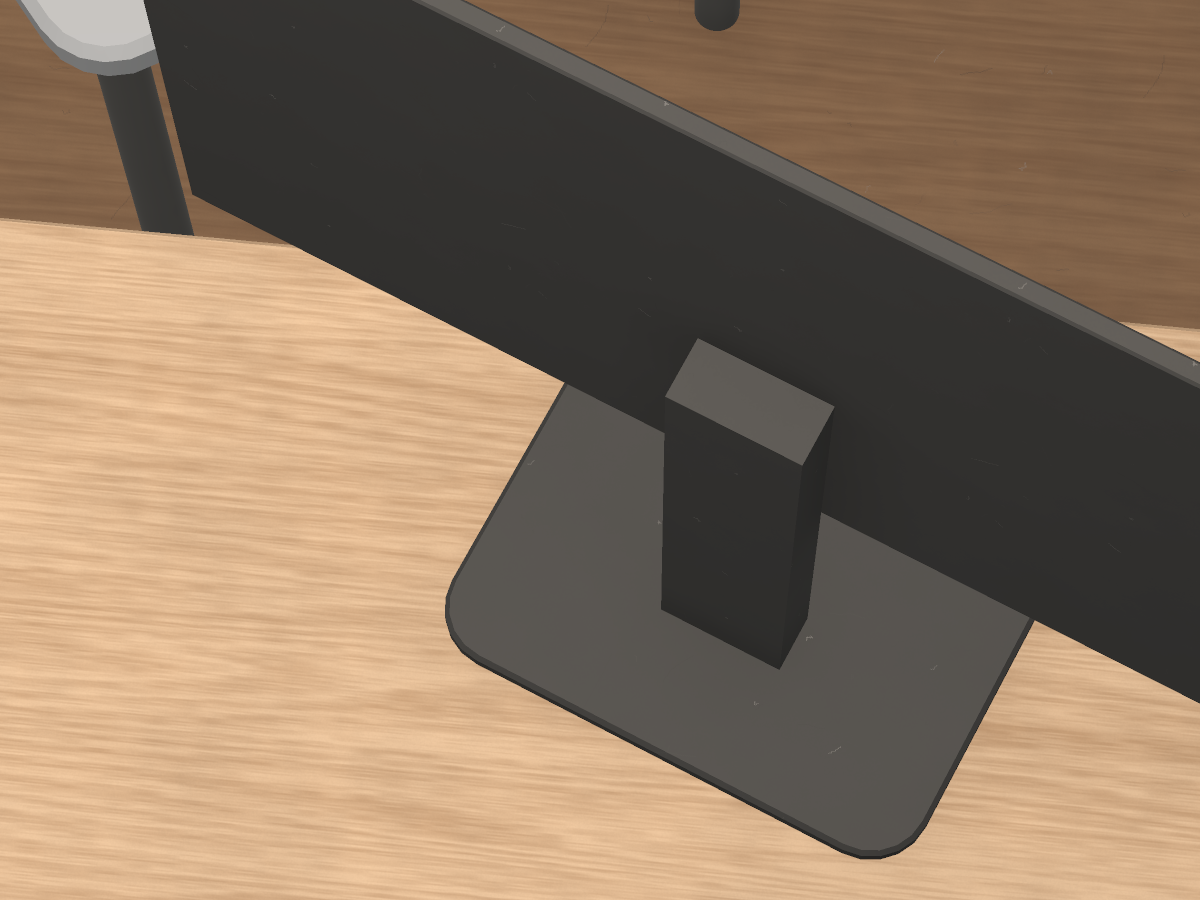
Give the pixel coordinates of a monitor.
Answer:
(765, 405)

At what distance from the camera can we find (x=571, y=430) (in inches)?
74.68

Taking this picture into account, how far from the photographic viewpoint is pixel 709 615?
1.843 m

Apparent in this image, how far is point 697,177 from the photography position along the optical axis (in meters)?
1.483

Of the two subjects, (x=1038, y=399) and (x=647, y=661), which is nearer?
(x=1038, y=399)

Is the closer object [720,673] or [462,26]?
[462,26]

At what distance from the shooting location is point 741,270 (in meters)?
1.541

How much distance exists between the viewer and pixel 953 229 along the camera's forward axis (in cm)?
275.6

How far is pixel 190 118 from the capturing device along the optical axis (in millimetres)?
1696

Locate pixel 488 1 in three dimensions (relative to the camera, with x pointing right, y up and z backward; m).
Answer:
(-0.069, 0.277, -2.806)

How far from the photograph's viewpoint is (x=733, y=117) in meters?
2.780

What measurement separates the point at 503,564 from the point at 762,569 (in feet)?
0.547

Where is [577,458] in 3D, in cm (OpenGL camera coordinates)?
(-0.9, -0.4, -189.3)

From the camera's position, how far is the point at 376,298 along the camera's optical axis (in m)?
1.926

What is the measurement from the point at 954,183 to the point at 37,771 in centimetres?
104.9

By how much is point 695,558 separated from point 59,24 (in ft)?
2.169

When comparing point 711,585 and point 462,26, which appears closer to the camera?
point 462,26

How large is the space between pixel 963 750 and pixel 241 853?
0.976 feet
